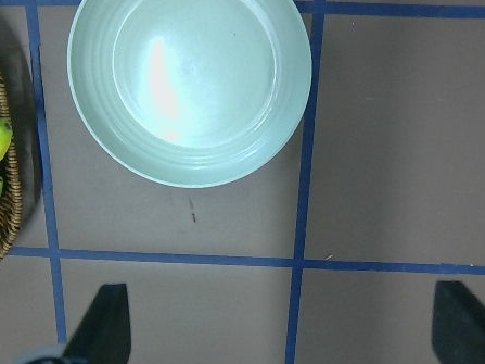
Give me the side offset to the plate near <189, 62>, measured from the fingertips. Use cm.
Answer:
Something like 6.3 cm left.
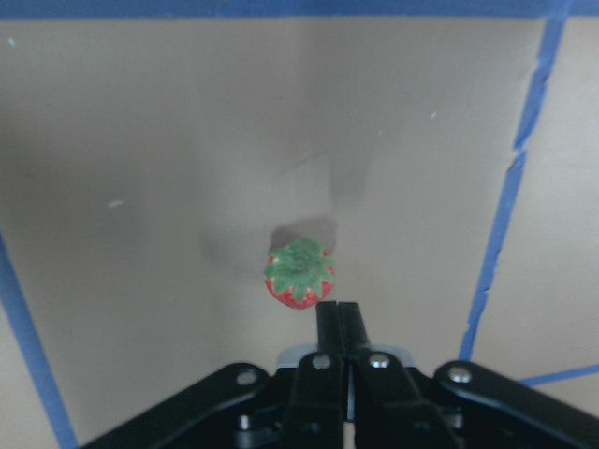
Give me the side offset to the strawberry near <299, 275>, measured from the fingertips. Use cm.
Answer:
Something like 1.6 cm left.
